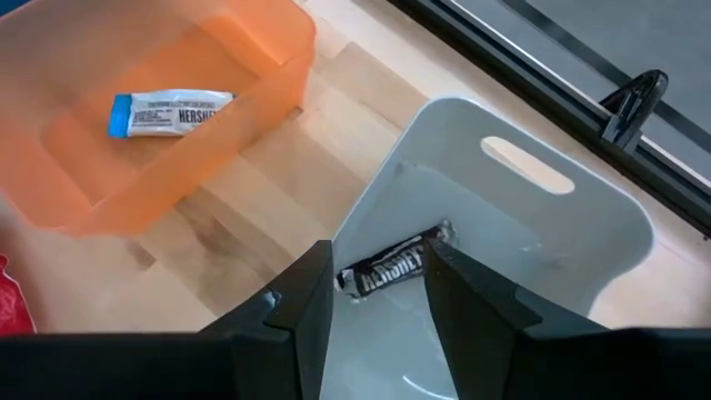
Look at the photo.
In normalised coordinates running from -1 at the left edge to +1 at the right edge, is the grey tray at 556,245's horizontal coordinate positive or negative?
Positive.

To slip past the orange tray at 67,200 without contact, should the gripper travel along the left or right part of the frame?
Right.

